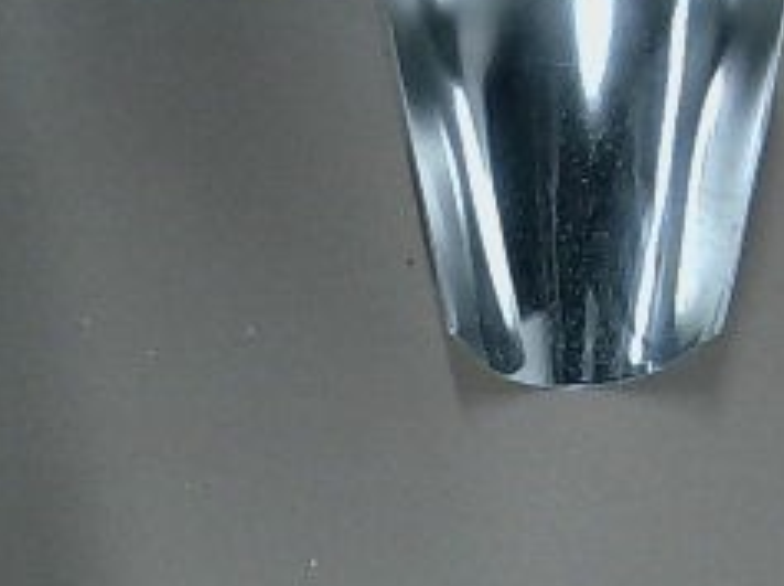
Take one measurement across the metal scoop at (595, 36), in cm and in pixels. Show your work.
True span ≈ 9.3 cm
Opposite edges: (395, 36), (779, 36)
Span in pixels = 779 - 395 = 384 px
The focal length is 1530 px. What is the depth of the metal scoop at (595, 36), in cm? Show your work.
Distance = focal length · true span / span in pixels = 1530 · 9.3 / 384 = 37.1 cm
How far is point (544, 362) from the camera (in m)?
0.39
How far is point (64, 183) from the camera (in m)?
0.41
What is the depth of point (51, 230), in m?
0.41
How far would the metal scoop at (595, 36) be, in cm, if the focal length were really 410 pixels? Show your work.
Distance = focal length · true span / span in pixels = 410 · 9.3 / 384 = 9.9 cm
